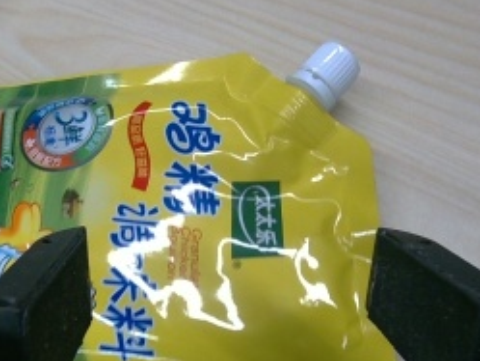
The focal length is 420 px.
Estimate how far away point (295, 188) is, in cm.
16.0
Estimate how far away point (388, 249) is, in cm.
9.1
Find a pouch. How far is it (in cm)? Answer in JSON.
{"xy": [187, 219], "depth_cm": 15.9}
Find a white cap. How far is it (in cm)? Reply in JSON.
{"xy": [326, 72], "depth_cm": 15.9}
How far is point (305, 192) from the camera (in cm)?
15.9
